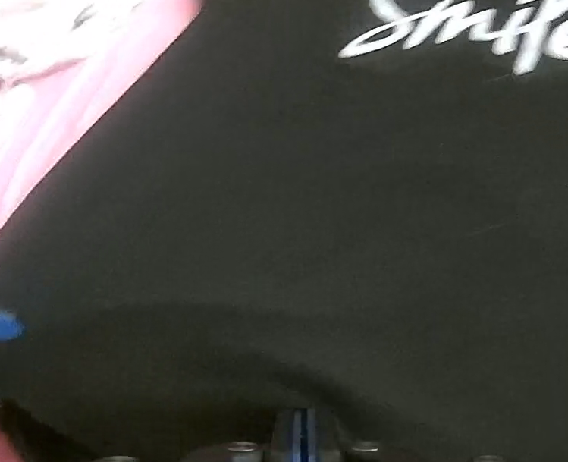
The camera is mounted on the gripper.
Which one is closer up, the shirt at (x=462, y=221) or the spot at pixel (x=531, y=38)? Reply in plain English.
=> It's the shirt at (x=462, y=221).
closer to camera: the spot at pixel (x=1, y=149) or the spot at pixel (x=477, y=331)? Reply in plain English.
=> Pretty sure it's the spot at pixel (x=477, y=331).
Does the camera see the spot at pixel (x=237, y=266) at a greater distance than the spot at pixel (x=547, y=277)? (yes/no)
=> yes
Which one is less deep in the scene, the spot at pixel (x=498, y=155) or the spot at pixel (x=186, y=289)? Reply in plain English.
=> The spot at pixel (x=498, y=155).
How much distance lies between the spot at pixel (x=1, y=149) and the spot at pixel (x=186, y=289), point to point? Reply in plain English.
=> Approximately 14.2 inches.
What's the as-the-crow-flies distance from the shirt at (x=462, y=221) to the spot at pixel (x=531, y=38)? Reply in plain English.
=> ~4.5 inches
